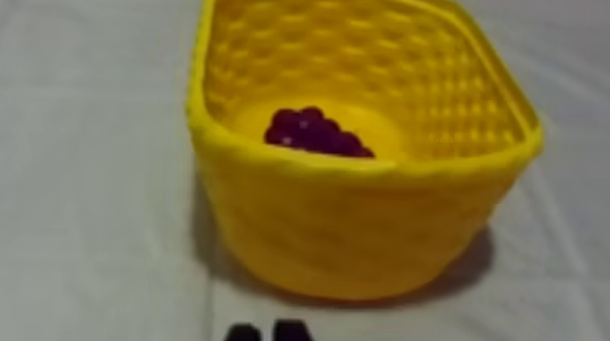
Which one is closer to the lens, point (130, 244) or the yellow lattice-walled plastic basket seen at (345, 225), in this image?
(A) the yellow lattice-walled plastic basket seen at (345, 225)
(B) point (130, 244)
(A) the yellow lattice-walled plastic basket seen at (345, 225)

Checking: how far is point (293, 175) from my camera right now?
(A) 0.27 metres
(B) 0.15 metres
(A) 0.27 metres

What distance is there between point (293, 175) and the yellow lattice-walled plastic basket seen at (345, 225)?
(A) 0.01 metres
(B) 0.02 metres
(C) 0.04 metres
(C) 0.04 metres

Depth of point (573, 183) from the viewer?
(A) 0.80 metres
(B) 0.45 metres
(B) 0.45 metres

